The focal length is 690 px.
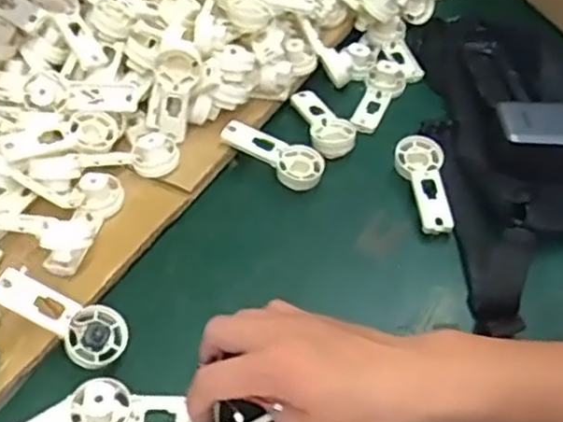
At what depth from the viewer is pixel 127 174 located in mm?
574

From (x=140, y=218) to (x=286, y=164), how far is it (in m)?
0.133

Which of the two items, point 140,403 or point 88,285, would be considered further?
point 88,285

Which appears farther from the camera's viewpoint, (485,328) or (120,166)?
(120,166)

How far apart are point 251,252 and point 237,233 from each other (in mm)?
21

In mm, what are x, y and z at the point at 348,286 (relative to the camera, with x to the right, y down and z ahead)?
(51, 57, 535)

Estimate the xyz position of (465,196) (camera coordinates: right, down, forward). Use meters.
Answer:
(0.154, -0.013, 0.581)

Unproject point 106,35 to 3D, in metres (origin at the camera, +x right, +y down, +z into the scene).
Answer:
(-0.153, -0.154, 0.594)

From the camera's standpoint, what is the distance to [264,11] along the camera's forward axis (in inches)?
24.31

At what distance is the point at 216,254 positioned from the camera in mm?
540

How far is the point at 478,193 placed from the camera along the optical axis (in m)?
0.579

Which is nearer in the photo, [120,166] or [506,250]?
[506,250]

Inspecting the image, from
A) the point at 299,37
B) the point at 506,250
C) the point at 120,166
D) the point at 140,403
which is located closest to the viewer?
the point at 140,403

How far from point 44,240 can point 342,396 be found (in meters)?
0.243

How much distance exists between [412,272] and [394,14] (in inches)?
12.32

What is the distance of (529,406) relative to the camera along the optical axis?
1.302ft

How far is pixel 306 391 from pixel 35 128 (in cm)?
31.3

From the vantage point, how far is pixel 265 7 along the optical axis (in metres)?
0.621

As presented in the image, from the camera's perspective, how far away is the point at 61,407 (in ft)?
1.483

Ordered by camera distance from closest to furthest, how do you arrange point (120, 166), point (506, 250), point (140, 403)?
point (140, 403) < point (506, 250) < point (120, 166)

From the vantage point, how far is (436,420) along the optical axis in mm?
393

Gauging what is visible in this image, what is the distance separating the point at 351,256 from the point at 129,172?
0.646 ft

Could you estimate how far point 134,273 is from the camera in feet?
1.752
